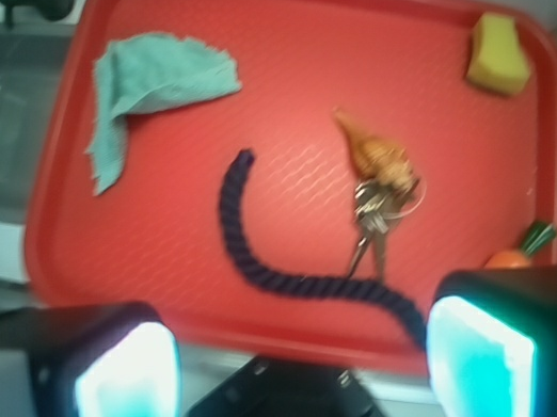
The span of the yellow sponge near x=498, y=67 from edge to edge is 42mm.
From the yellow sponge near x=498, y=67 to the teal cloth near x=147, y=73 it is 276mm.
